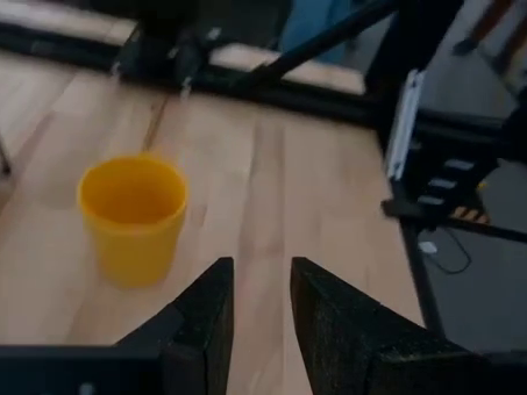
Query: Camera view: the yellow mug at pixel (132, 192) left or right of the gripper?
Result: Hmm, left.
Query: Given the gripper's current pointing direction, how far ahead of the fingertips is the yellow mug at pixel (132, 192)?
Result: 23.7 centimetres along the approach axis.
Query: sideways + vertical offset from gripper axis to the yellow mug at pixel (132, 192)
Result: It's 10.6 centimetres left and 4.6 centimetres down in the gripper's frame.
